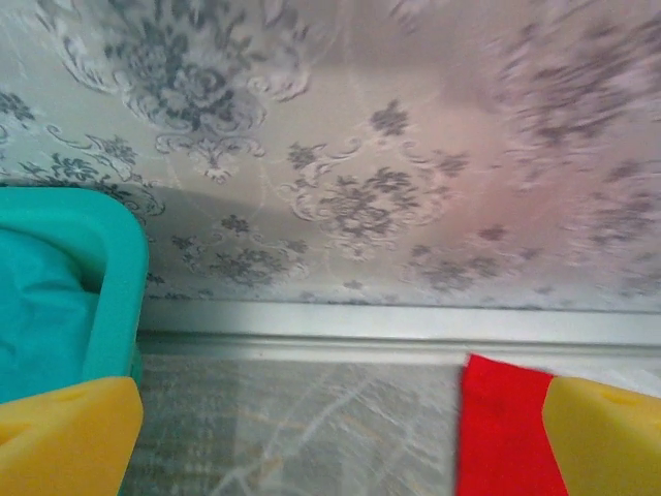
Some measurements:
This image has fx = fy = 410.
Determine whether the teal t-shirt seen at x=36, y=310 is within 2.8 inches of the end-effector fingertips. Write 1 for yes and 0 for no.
0

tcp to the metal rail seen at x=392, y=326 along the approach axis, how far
5.3 inches.

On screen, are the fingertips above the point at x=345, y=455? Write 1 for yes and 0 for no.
1.

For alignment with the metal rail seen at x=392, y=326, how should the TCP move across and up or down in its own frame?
Right 1.3 inches / down 3.0 inches.

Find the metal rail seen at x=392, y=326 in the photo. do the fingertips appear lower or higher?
Lower.

